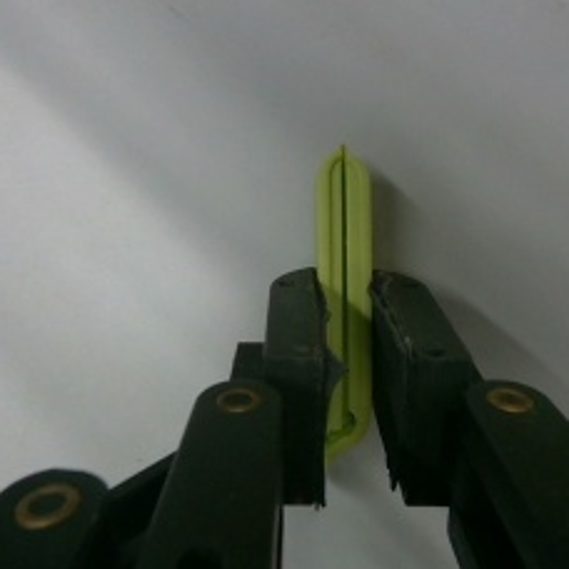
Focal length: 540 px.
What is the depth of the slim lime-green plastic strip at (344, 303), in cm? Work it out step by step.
Physical span ≈ 5.0 cm
Opposite edges: (344, 148), (344, 447)
Span in pixels = 447 - 148 = 299 px
Depth = focal length * physical span / span in pixels = 540 * 5.0 / 299 = 9.0 cm
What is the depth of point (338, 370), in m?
0.09
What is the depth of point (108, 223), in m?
0.12
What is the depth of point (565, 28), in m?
0.12
